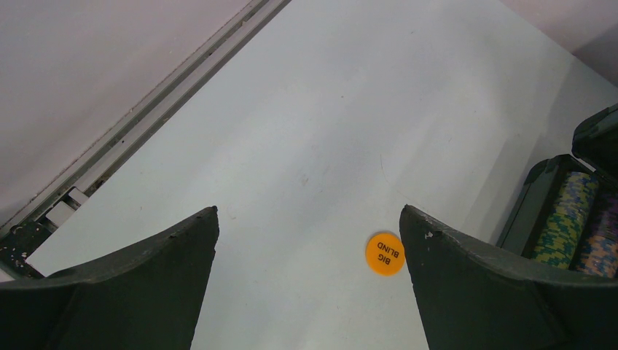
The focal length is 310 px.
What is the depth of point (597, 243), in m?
0.36
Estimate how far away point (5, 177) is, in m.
0.30
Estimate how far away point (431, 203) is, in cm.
40.0
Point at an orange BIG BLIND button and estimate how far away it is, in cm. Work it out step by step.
Position in the image: (385, 255)
Edge pixels: (385, 232), (385, 275)
Apparent size = 275 − 232 = 43 px
Actual size ≈ 5.0 cm
Depth = focal length × actual size ÷ apparent size = 310 × 5.0 ÷ 43 = 36.0 cm
